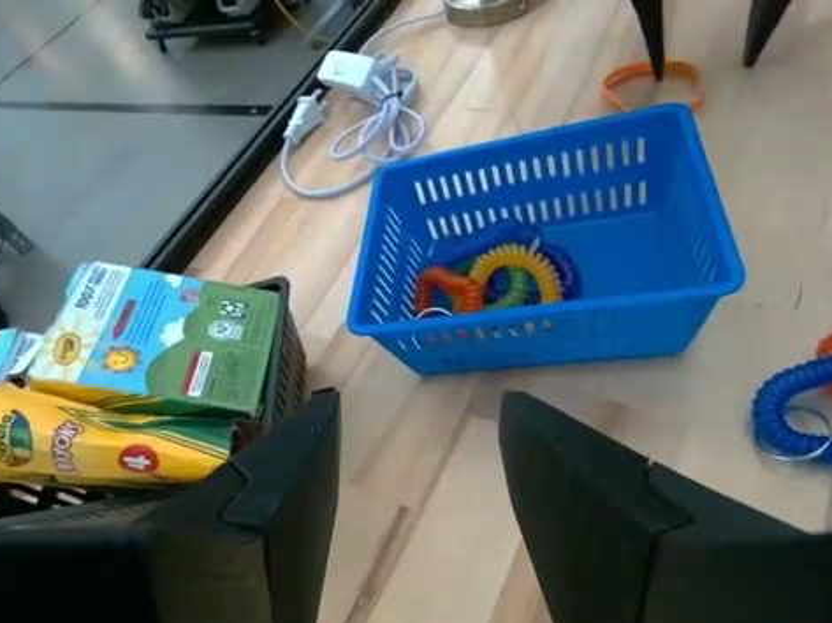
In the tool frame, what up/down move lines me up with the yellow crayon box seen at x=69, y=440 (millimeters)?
down: 61 millimetres
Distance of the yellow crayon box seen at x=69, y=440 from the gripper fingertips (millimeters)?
167 millimetres
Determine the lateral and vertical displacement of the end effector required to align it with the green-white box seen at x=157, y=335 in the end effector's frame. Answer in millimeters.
left: 109 millimetres / down: 39 millimetres
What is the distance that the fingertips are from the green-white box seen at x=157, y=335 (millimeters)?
185 millimetres
